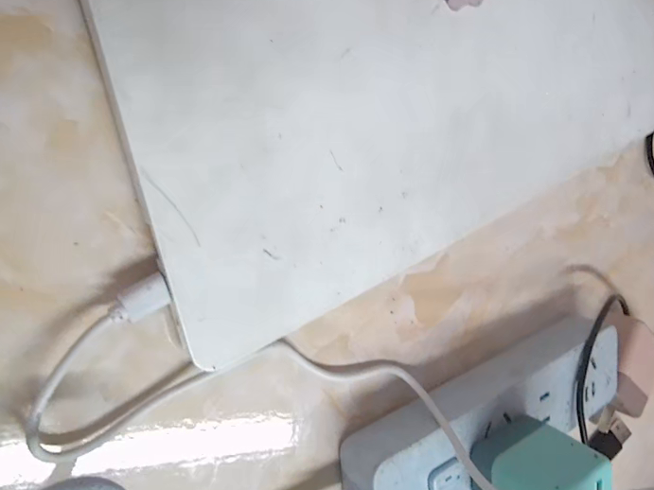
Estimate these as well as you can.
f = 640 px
> The spot at pixel [140, 276] is how far from the camera, in m? Format: JSON
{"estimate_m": 0.213}
> Of the spot at pixel [416, 446] and the connector located at [144, 299], which is a longer way from the camera? Format: JSON
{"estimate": "spot at pixel [416, 446]"}
> Can you see whether the spot at pixel [503, 116] or the spot at pixel [145, 236] is farther from the camera? Format: JSON
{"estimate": "spot at pixel [503, 116]"}
> How far off is the spot at pixel [339, 32] from whoever took this picture, in m? Format: JSON
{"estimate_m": 0.227}
> Please determine how far apart the spot at pixel [503, 116] and the connector located at [144, 299] are. Answer in m. Format: JSON
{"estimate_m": 0.175}
> what is distance of the spot at pixel [66, 156] to the camera
Answer in m. Format: JSON
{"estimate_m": 0.192}
> From where this photo was taken, how far away is the spot at pixel [486, 89], in m? Format: JSON
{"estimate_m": 0.275}
> Measure how far the spot at pixel [416, 446] and the spot at pixel [145, 236] are from each other. Answer in m. Format: JSON
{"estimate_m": 0.141}
